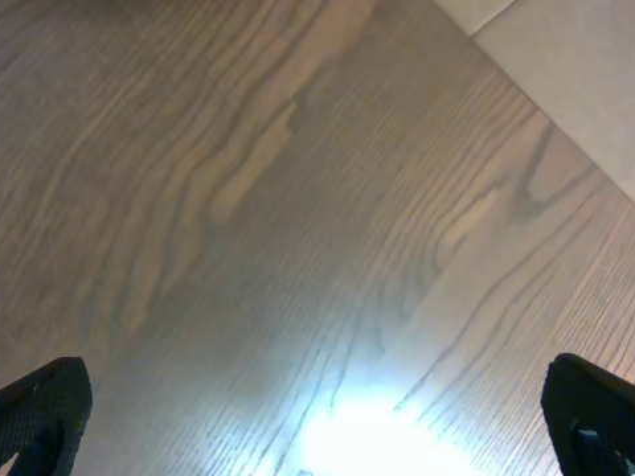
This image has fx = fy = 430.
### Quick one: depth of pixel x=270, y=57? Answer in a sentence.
It's about 13.9 inches away.

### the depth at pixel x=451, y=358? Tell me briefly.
15.4 inches, roughly.

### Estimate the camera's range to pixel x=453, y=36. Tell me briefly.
15.2 inches or so.

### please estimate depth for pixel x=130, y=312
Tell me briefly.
Looks like 13.2 inches.

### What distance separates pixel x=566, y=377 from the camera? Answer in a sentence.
The camera is 3.4 inches from pixel x=566, y=377.

